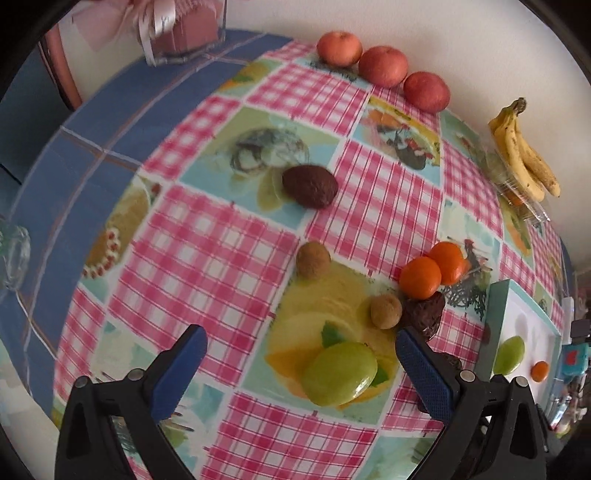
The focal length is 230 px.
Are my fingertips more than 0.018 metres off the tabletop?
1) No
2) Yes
2
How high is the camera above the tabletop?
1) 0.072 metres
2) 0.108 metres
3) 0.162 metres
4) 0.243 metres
3
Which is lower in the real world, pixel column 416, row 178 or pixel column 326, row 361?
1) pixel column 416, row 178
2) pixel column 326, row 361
1
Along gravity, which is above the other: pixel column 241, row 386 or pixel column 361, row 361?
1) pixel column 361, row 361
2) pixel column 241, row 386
1
